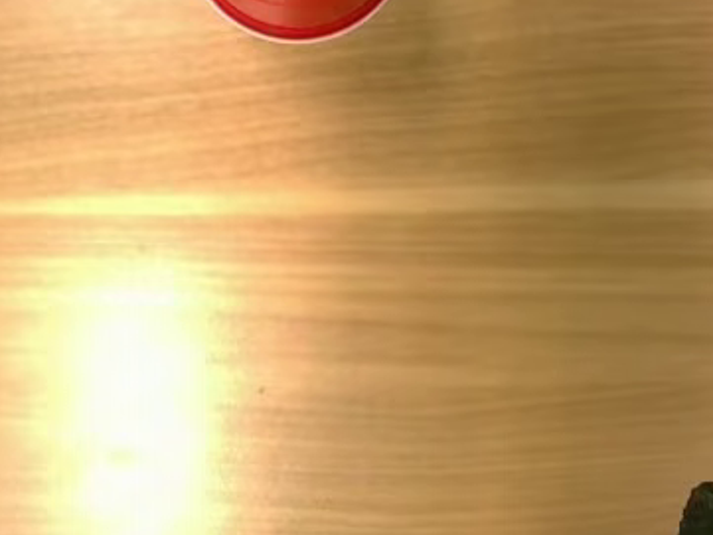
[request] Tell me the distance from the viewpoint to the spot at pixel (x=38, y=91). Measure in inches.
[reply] Somewhere near 12.9in.
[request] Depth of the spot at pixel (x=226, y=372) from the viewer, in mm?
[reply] Roughly 337mm from the viewpoint.
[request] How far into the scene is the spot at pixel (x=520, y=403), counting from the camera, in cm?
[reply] The spot at pixel (x=520, y=403) sits about 34.5cm away.
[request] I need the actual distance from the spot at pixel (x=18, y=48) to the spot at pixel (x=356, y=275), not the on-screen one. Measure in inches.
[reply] Close to 7.0in.
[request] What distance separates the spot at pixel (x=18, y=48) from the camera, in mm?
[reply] I'd say 326mm.
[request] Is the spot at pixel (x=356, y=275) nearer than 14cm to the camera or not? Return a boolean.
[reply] false
